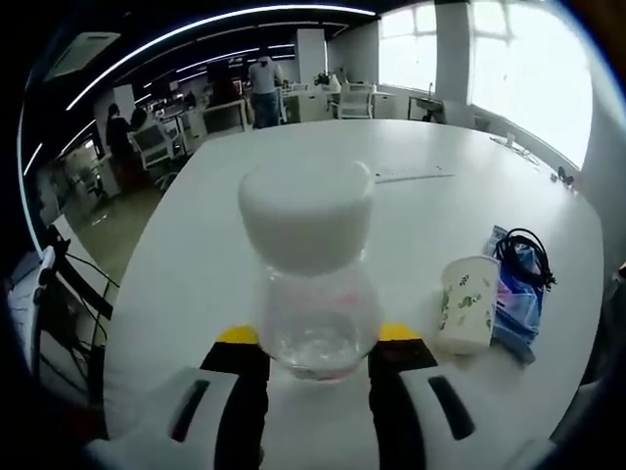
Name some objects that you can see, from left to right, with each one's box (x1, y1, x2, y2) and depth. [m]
1. white office chair: [202, 99, 249, 138], 1.557 m
2. green potted plant: [314, 72, 331, 86], 2.703 m
3. white office chair: [333, 84, 376, 119], 2.473 m
4. white paper cup: [438, 257, 500, 354], 0.141 m

